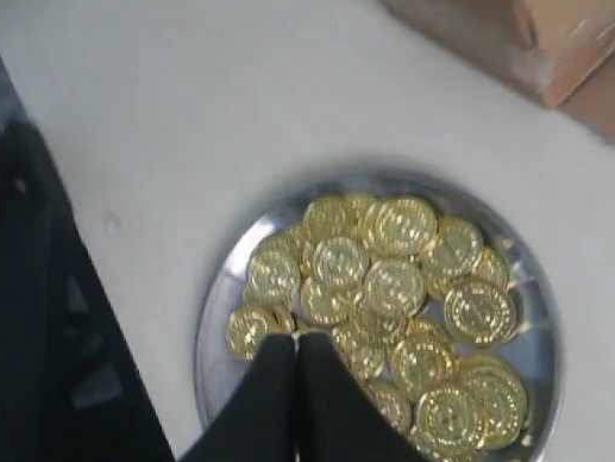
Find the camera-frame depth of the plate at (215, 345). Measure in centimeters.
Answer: Its depth is about 35.7 centimetres.
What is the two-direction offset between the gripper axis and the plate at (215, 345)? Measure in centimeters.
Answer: It's 4.4 centimetres to the left and 12.5 centimetres down in the gripper's frame.
